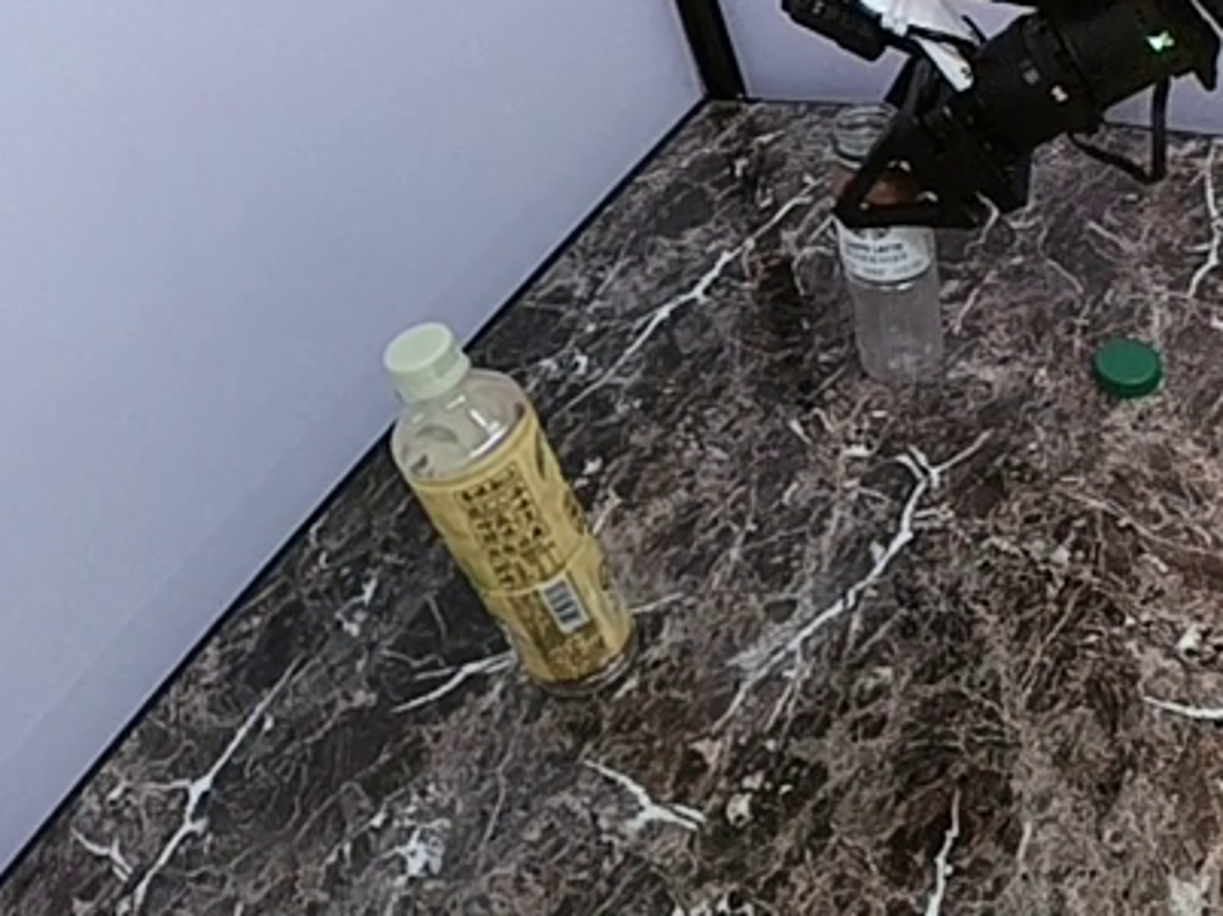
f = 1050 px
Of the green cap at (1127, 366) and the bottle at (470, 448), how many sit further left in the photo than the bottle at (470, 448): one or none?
none
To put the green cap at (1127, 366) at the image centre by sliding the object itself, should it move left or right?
left
